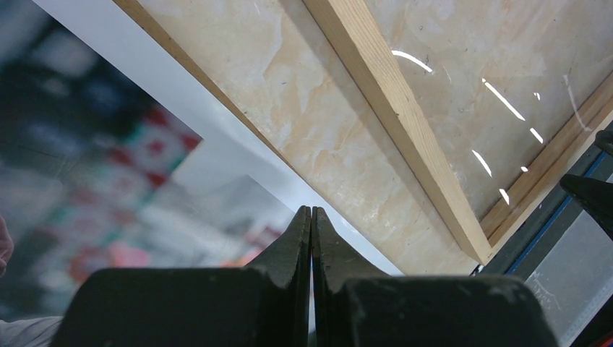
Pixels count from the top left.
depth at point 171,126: 0.130m.
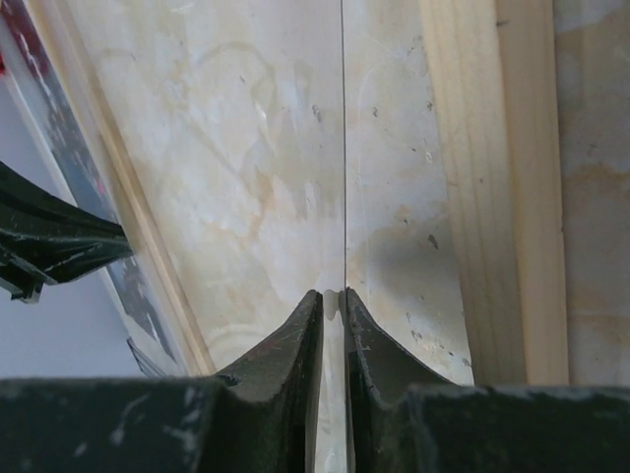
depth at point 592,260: 0.089m.
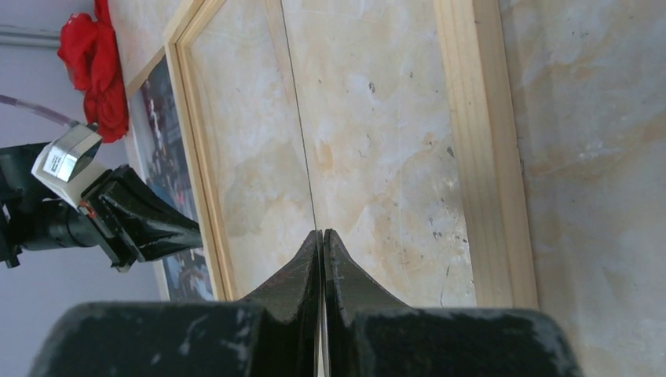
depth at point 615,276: 0.113m.
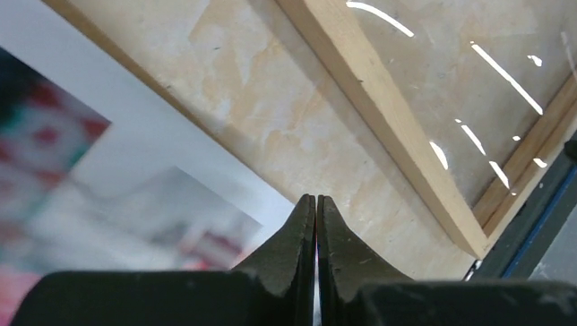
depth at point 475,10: 0.214m.
